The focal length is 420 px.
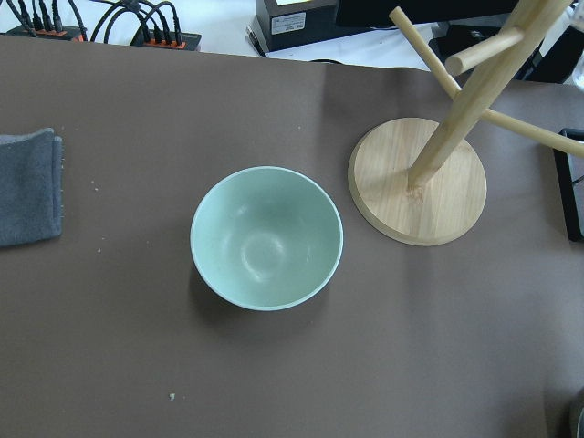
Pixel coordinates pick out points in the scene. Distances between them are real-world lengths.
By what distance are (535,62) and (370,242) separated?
1.163 ft

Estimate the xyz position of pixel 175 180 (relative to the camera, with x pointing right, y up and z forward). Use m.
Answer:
(-0.124, 0.040, 0.446)

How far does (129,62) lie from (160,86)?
0.052 meters

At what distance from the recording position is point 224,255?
40.0cm

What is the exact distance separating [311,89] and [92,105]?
0.818 ft

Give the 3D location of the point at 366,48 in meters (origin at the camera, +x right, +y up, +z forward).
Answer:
(0.114, 0.262, 0.655)

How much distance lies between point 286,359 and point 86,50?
42.2 centimetres

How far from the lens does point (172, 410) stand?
0.367 metres

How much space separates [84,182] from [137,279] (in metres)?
0.122

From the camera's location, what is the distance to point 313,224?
0.400 m

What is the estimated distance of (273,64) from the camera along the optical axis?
50.8 cm

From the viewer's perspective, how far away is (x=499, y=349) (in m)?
0.400

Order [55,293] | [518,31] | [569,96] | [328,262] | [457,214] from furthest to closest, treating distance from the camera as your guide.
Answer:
[569,96] > [457,214] > [55,293] > [328,262] > [518,31]

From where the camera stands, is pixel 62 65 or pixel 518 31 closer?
pixel 518 31

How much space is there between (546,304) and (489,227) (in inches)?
3.61

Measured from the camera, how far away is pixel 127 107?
0.475 m

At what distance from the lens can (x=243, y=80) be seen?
0.497 metres

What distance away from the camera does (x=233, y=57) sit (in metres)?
0.508

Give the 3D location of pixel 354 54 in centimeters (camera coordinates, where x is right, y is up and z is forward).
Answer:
(9.4, 25.2, 65.0)

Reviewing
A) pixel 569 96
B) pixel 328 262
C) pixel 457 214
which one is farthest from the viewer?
pixel 569 96

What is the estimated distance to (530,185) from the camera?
46.7 centimetres

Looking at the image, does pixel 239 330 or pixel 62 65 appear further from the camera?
pixel 62 65
